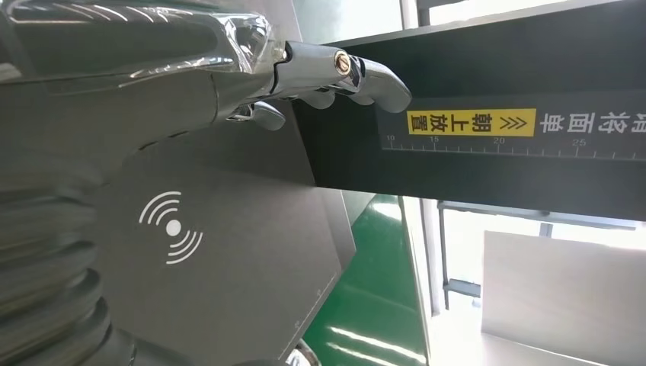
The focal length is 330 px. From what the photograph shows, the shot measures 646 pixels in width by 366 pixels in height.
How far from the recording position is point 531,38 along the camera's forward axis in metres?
0.19

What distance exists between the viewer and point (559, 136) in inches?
8.42

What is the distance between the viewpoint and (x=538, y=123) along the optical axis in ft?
0.71

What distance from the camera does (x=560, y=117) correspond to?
0.682 ft

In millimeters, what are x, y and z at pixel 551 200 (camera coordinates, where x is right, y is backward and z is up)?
(166, -238, -11)

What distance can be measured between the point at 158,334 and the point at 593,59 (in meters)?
0.31

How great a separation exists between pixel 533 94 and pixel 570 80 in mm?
20

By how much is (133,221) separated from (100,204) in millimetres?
21

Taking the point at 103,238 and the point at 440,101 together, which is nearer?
the point at 103,238

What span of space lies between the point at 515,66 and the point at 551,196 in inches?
3.89

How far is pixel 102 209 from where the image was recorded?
0.18 meters

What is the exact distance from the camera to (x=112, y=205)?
185 mm

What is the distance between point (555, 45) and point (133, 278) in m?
0.29

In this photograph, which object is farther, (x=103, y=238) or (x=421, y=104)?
(x=421, y=104)

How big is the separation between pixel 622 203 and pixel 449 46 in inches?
6.10

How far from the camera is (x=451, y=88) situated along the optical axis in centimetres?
23.3

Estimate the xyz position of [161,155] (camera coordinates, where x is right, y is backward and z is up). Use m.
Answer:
(-0.105, -0.210, 0.019)

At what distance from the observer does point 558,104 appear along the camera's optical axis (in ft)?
0.67

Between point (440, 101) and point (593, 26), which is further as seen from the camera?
point (440, 101)

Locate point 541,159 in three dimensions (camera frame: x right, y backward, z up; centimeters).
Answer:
(15.1, -22.8, 1.8)

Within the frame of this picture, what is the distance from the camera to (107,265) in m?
0.18
